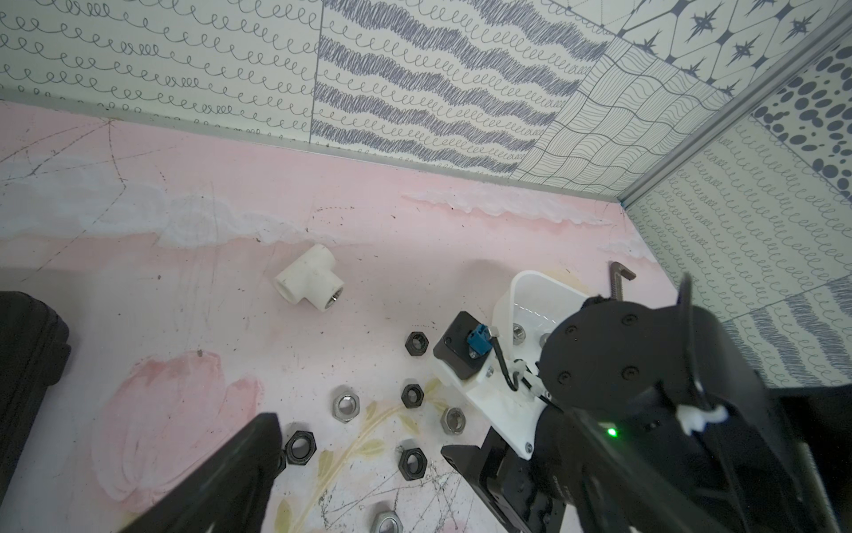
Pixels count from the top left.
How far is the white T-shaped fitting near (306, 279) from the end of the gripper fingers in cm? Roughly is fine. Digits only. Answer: 25
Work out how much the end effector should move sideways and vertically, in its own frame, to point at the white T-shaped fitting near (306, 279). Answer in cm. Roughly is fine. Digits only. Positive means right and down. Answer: [-12, 7]
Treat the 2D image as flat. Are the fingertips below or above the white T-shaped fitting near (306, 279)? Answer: below
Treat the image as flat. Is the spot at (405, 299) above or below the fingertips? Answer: above
